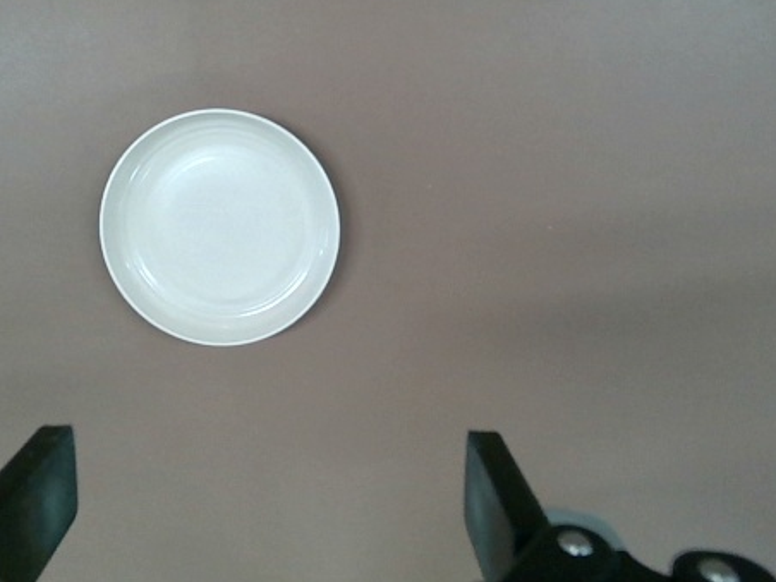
How far ahead along the tool axis is the plate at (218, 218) from the TCP? Measure in cm. No need to be exact. 41 cm
In the photo, does the plate appear to the left of the hand? Yes
